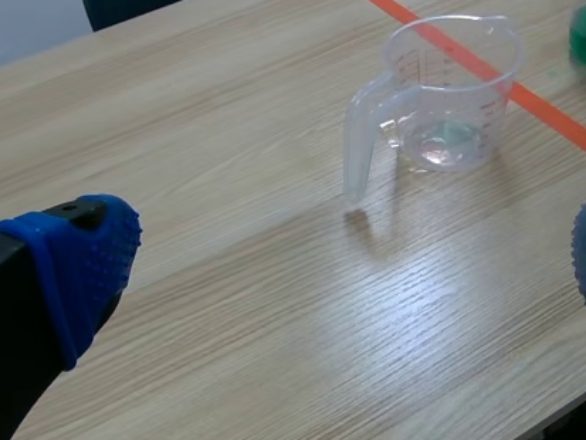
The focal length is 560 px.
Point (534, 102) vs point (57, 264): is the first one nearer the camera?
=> Nope
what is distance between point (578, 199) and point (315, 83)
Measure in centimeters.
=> 25.0 cm or so.
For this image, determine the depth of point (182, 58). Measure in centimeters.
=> 57.7 cm from the camera.
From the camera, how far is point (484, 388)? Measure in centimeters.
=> 30.3 cm.
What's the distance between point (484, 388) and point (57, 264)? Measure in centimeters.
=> Somewhere around 26.9 cm.
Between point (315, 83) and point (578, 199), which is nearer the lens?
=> Point (578, 199) is closer.
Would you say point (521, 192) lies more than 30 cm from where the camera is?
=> Yep
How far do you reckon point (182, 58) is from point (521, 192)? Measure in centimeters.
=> Approximately 36.7 cm.
